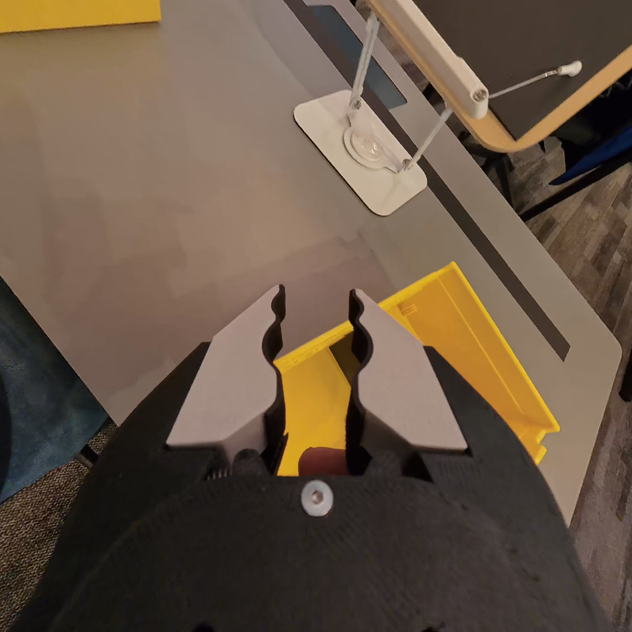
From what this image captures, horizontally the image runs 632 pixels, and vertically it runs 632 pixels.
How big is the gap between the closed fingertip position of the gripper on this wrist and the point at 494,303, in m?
0.439

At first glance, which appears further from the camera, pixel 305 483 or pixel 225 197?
pixel 225 197

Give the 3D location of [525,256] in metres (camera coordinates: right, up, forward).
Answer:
(0.423, 0.120, 0.536)

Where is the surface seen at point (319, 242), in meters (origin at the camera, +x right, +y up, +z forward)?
(0.005, 0.103, 0.371)

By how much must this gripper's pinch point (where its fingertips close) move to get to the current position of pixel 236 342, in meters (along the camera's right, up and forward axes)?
(-0.028, -0.024, -0.059)

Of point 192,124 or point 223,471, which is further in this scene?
point 192,124

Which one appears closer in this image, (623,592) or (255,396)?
(255,396)

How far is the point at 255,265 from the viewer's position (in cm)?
32.7

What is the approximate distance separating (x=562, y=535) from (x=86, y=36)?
0.587 m

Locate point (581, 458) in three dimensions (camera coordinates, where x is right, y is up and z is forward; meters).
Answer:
(0.427, -0.229, 0.427)

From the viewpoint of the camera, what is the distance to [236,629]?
0.119 feet

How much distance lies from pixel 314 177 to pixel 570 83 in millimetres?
293

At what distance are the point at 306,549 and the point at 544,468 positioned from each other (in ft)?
1.721

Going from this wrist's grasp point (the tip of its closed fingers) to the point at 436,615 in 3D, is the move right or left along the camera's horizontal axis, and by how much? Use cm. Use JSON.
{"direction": "right", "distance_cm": 1.7}

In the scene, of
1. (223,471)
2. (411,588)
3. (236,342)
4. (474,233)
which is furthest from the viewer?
(474,233)

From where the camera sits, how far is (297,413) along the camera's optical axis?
290 millimetres

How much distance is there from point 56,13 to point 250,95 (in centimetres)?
22.3

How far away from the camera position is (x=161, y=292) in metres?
0.280

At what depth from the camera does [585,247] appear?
2107 millimetres

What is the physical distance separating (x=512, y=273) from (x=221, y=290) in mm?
525

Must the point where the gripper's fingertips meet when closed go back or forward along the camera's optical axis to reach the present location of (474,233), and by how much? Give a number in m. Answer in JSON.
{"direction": "forward", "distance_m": 0.346}

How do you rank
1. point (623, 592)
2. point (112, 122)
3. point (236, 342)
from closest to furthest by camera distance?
point (236, 342) < point (112, 122) < point (623, 592)

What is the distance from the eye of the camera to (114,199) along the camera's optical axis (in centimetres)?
29.0

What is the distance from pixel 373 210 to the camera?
419mm

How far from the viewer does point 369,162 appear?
0.440 metres

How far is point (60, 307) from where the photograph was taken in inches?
9.69

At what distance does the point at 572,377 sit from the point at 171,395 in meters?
0.654
